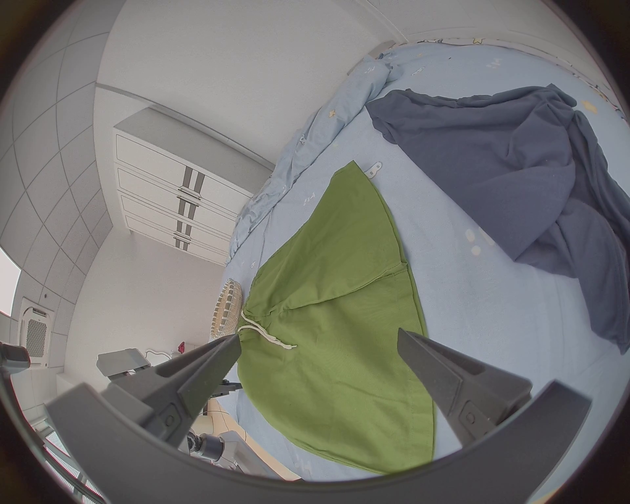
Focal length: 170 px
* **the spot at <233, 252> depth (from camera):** 123.7 centimeters
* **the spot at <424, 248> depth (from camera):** 19.1 centimeters
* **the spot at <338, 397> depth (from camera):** 18.9 centimeters
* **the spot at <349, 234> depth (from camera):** 30.4 centimeters
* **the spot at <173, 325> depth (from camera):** 239.7 centimeters
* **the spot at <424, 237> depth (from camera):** 19.6 centimeters
